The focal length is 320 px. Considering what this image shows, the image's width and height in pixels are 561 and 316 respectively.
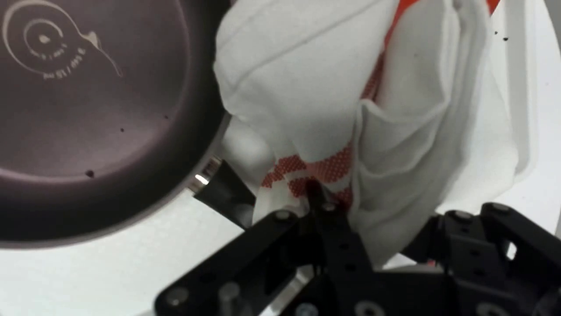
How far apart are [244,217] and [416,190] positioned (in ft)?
0.59

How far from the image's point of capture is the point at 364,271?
3.39 inches

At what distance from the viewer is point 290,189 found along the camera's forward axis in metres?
0.15

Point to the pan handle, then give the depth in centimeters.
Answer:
[228, 195], 28.5 centimeters

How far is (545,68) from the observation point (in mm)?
415

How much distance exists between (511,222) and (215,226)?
28.5 cm

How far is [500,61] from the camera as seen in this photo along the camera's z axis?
0.37 metres

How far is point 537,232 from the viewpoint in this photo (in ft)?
0.36

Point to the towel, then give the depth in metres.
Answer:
(298, 88), 0.127 metres

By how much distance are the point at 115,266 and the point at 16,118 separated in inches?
6.51

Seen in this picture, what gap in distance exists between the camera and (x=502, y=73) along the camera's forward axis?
37.8 centimetres

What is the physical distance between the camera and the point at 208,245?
35.3 centimetres

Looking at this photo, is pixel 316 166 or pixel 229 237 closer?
pixel 316 166

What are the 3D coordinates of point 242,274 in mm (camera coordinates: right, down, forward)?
(-12, 34, 95)

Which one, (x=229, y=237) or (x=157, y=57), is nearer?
(x=157, y=57)

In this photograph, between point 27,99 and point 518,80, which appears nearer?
point 27,99

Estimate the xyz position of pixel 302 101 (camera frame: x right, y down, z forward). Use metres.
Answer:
(0.008, -0.023, 0.129)

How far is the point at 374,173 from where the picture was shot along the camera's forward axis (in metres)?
0.13
